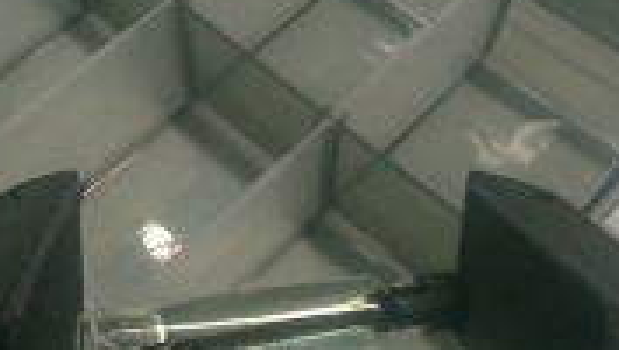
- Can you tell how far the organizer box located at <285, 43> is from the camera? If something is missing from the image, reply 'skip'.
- 0.219 meters or so.
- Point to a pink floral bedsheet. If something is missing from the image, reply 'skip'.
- skip
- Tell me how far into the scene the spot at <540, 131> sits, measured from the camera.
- Looks like 0.207 meters.
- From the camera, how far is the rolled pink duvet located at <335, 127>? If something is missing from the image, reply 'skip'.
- skip
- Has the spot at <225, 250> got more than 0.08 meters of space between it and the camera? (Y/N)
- Y.
